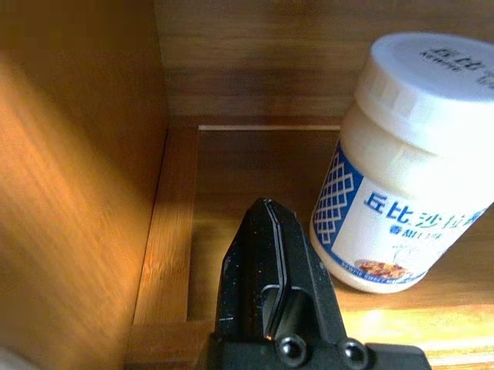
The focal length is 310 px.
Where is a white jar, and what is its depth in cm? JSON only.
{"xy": [409, 181], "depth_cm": 9.5}
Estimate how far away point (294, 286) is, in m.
0.07
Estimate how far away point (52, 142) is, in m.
0.07
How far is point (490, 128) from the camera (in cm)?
7.7
